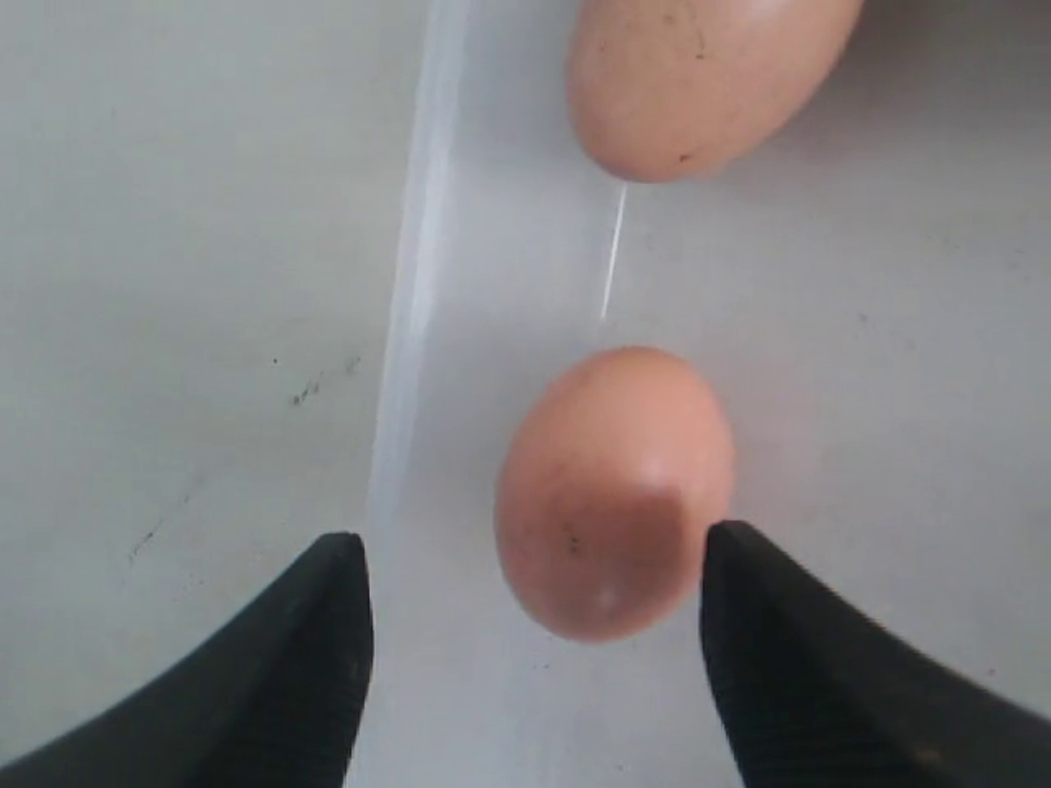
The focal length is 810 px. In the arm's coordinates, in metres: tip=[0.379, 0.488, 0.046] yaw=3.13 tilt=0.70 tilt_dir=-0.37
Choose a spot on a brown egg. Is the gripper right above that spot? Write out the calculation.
Brown egg: pixel (614, 485)
Spot straight below the gripper: (604, 552)
Gap right in the picture ~ 0.001 m
Gap up in the picture ~ 0.011 m
Picture right, in the arm's axes = (cos(yaw), sin(yaw)) = (cos(3.13), sin(3.13)) = (-1.000, 0.012)
Picture up, in the arm's axes = (-sin(yaw), cos(yaw)) = (-0.012, -1.000)
Move = gap right * picture right + gap up * picture up = 0.001 * (-1.000, 0.012) + 0.011 * (-0.012, -1.000) = (-0.001, -0.011) m
New position = tip + move = (0.379, 0.488) + (-0.001, -0.011) = (0.378, 0.477) m
Distance to move = sqrt((-0.001)**2 + (-0.011)**2) = 0.011 m
Lined up (within 0.02 m)? 0.011 < 0.02, so yes
